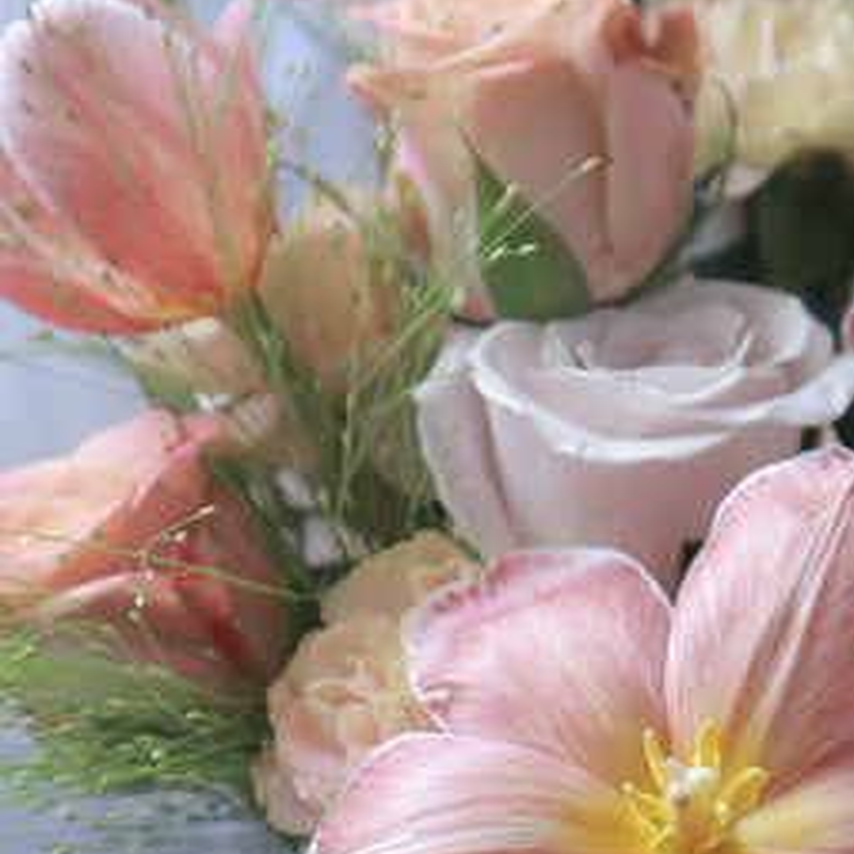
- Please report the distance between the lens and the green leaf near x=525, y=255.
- Around 38 centimeters.
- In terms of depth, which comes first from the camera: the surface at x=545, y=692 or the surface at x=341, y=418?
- The surface at x=545, y=692.
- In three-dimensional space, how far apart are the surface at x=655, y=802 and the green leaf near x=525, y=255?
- Around 9 centimeters.
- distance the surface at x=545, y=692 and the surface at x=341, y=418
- Around 8 centimeters.
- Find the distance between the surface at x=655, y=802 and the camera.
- Around 34 centimeters.
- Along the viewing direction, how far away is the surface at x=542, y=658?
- Around 34 centimeters.
